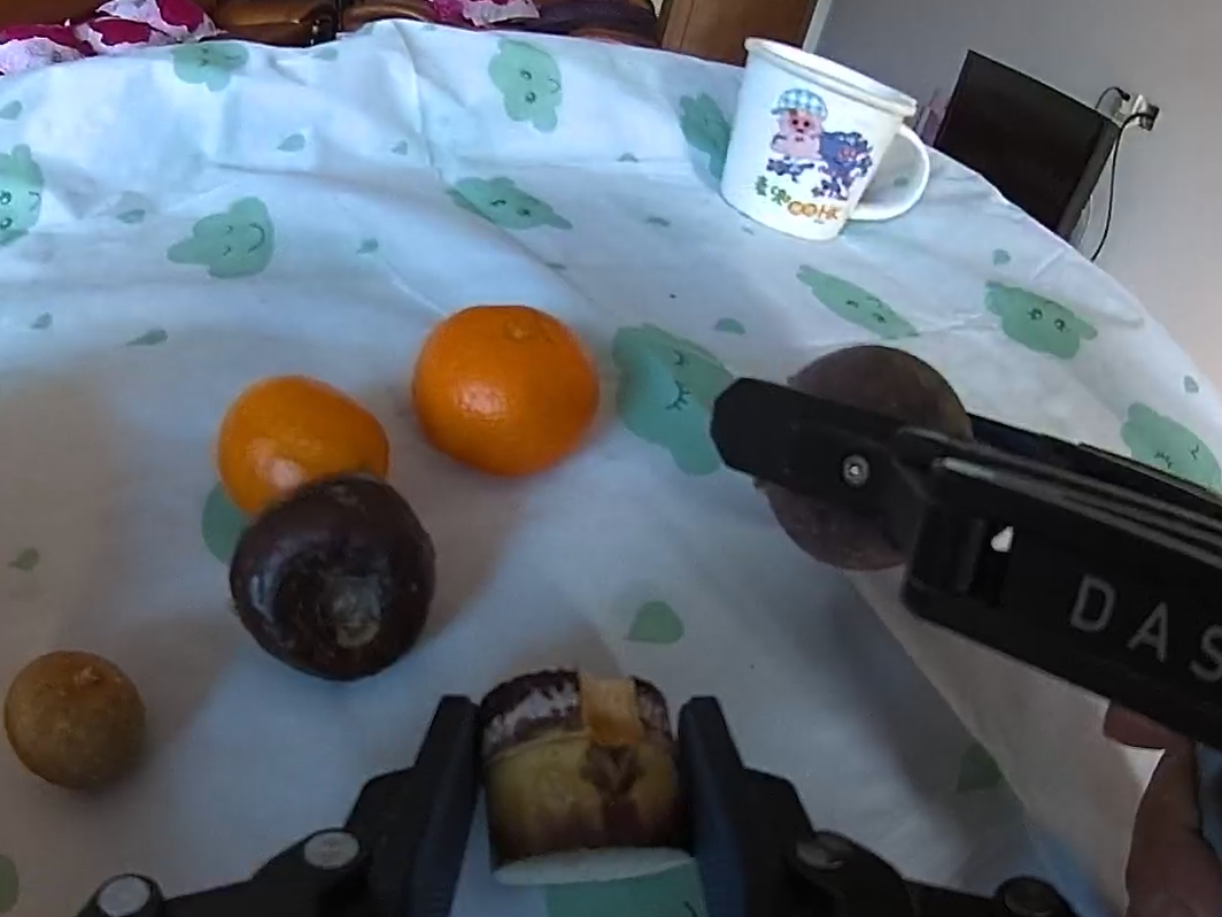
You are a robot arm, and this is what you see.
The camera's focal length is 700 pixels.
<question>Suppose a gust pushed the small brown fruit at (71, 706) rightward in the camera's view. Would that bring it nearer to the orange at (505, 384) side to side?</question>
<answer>Yes.</answer>
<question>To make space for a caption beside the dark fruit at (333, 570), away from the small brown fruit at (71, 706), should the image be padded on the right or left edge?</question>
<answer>Right.</answer>
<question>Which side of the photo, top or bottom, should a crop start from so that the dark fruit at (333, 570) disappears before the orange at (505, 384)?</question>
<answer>Bottom.</answer>
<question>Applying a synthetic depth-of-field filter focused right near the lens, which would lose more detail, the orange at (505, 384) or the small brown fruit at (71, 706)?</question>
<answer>The orange.</answer>
